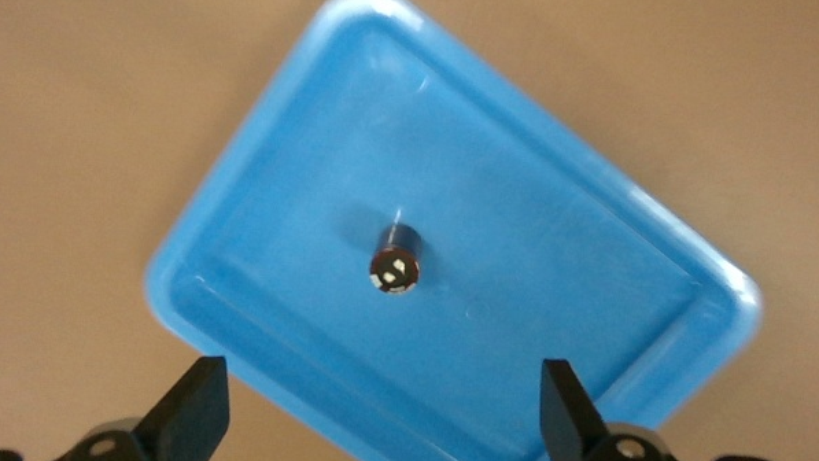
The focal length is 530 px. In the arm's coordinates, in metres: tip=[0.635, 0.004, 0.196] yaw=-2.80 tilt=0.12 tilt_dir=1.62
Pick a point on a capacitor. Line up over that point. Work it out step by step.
Capacitor: at (393, 266)
Spot straight below the gripper: (412, 220)
Gap right in the picture ~ -0.010 m
Gap up in the picture ~ -0.016 m
Picture right, in the arm's axes = (cos(yaw), sin(yaw)) = (cos(-2.80), sin(-2.80)) = (-0.942, -0.335)
Picture up, in the arm's axes = (-sin(yaw), cos(yaw)) = (0.335, -0.942)
Move = gap right * picture right + gap up * picture up = -0.010 * (-0.942, -0.335) + (-0.016) * (0.335, -0.942) = (0.004, 0.018) m
Goal = tip + move = (0.635, 0.004) + (0.004, 0.018) = (0.639, 0.022) m
Distance to move = sqrt(0.004**2 + 0.018**2) = 0.018 m
Lined up already (within 0.02 m)? 0.018 < 0.02, so yes
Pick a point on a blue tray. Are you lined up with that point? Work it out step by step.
Blue tray: at (383, 125)
Spot straight below the gripper: (412, 220)
Gap right in the picture ~ -0.016 m
Gap up in the picture ~ 0.064 m
Picture right, in the arm's axes = (cos(yaw), sin(yaw)) = (cos(-2.80), sin(-2.80)) = (-0.942, -0.335)
Picture up, in the arm's axes = (-sin(yaw), cos(yaw)) = (0.335, -0.942)
Move = gap right * picture right + gap up * picture up = -0.016 * (-0.942, -0.335) + 0.064 * (0.335, -0.942) = (0.037, -0.055) m
Goal = tip + move = (0.635, 0.004) + (0.037, -0.055) = (0.672, -0.051) m
Distance to move = sqrt(0.037**2 + (-0.055)**2) = 0.066 m
Lined up (within 0.02 m)? 0.066 >= 0.02, so no
